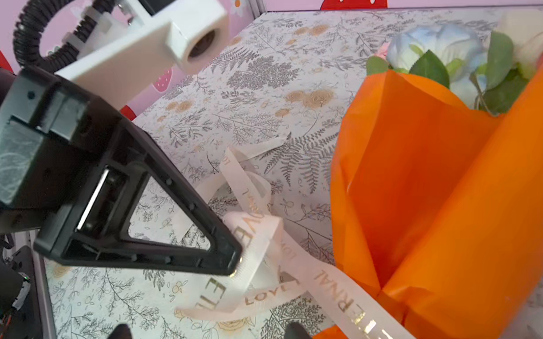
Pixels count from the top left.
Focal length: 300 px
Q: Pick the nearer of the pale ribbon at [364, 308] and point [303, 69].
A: pale ribbon at [364, 308]
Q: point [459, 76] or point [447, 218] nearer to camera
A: point [447, 218]
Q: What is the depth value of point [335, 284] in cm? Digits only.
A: 20.5
